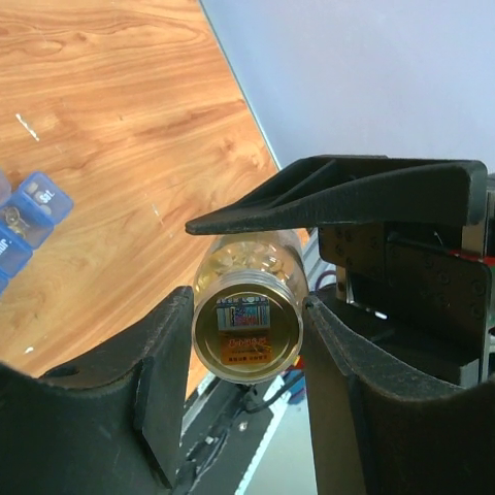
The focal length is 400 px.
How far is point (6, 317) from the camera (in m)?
0.29
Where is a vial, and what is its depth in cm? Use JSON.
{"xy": [249, 284], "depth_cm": 13.5}
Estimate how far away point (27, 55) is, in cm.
35.7
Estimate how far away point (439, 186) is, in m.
0.14
